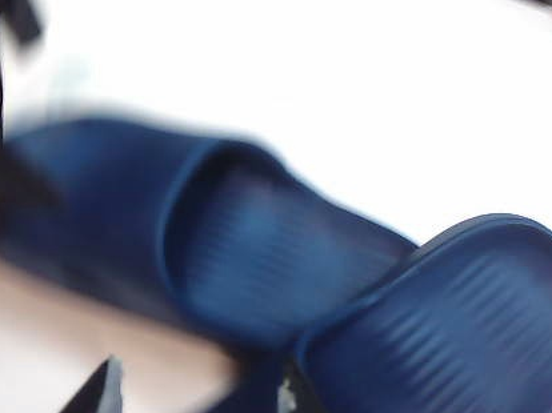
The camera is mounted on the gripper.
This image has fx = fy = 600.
Depth-wise, along the approach, the slipper at [187, 231] lies in front of the fingers by 7.5 inches.
Measured against the claw, the slipper at [187, 231] lies left.
